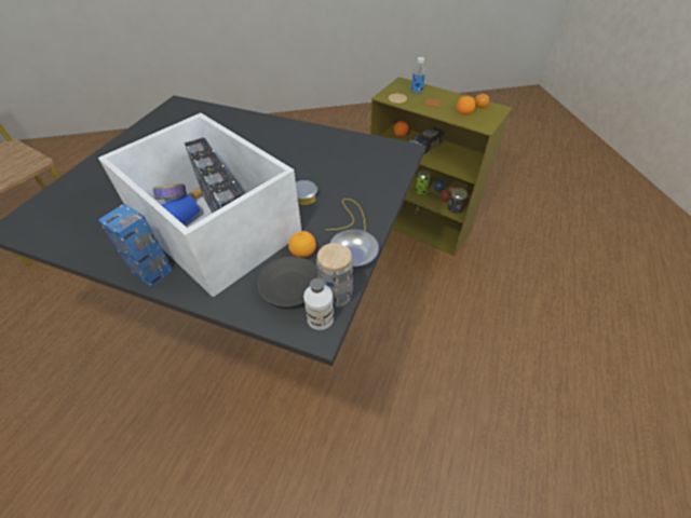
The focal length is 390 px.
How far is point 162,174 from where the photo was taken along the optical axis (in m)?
1.13

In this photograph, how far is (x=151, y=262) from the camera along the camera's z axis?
962 mm

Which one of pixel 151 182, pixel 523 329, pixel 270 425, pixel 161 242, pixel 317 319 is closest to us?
pixel 317 319

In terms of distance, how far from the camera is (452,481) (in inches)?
58.42

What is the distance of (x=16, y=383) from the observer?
1.75m

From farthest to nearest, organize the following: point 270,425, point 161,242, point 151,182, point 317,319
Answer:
point 270,425, point 151,182, point 161,242, point 317,319

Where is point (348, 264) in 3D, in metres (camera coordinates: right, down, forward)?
(0.006, 0.013, 0.856)

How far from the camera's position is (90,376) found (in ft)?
5.80

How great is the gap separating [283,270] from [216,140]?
0.44 metres

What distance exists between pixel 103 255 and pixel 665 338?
7.781 ft

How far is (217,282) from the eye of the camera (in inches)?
37.78

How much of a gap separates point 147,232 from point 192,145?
289 mm

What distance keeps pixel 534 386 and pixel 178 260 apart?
1554mm

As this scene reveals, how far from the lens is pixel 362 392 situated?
5.621 feet

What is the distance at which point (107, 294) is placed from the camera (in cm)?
206.8

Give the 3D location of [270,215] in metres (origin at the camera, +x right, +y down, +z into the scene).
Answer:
(-0.187, -0.109, 0.976)

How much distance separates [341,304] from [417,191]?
139.0 centimetres

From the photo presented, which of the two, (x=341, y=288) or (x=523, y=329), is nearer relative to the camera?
(x=341, y=288)

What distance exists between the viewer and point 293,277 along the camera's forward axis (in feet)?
3.31

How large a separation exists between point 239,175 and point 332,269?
50.4 centimetres

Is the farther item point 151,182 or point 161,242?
point 151,182

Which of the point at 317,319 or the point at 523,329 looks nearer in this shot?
the point at 317,319

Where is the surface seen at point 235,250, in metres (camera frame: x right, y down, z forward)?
(-0.265, -0.020, 0.950)
